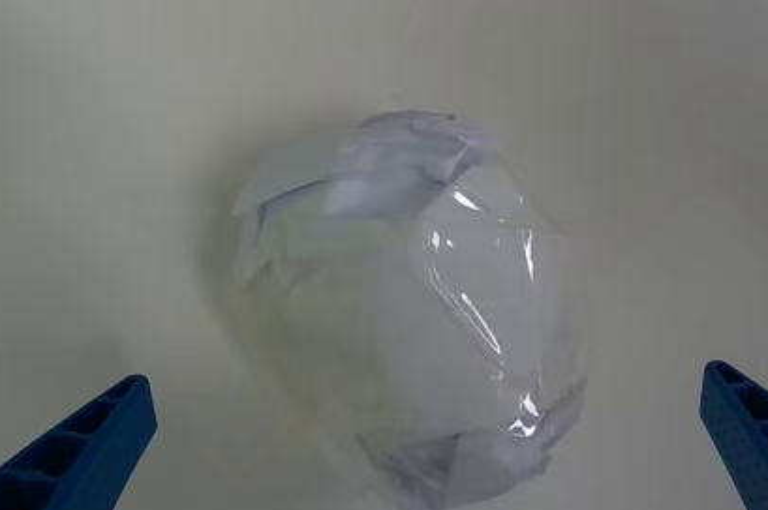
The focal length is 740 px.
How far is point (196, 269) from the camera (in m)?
0.177
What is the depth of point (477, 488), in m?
0.130
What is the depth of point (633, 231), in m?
0.218
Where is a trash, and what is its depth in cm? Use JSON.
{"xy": [421, 329], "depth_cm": 12.4}
